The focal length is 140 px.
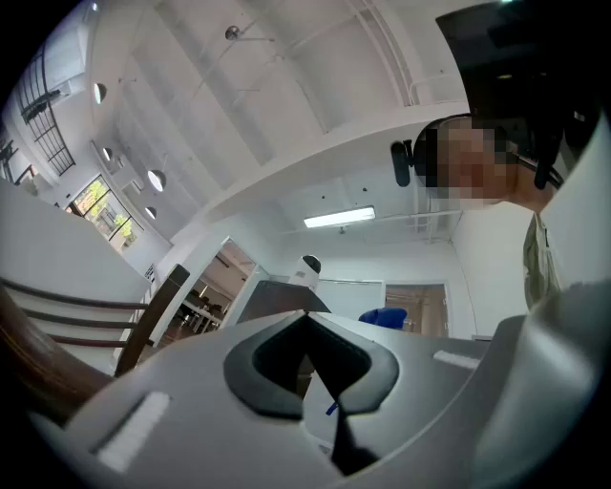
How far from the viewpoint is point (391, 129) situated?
0.613 meters

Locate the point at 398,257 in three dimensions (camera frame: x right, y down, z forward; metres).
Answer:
(1.733, 0.274, 2.421)

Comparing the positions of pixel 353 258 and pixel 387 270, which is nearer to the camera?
pixel 387 270

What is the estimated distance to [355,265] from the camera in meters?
2.721

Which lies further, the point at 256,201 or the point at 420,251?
the point at 420,251

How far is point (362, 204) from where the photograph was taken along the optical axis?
9.060 feet

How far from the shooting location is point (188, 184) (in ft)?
10.740

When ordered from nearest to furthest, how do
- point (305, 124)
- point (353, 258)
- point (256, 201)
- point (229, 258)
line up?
point (256, 201) → point (305, 124) → point (353, 258) → point (229, 258)

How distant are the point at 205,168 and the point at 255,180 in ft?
9.596

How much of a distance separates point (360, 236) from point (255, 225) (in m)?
2.488

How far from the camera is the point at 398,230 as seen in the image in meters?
2.776

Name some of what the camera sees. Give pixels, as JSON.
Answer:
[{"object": "person", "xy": [537, 265]}]

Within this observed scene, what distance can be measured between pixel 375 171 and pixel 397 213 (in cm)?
99.2

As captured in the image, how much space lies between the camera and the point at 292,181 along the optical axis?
1109 mm

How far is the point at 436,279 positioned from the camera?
6.057ft

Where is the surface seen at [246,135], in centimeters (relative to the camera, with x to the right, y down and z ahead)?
(-114.1, -208.4, 229.2)

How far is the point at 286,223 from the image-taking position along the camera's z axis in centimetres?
405.3

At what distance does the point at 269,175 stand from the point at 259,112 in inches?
75.47
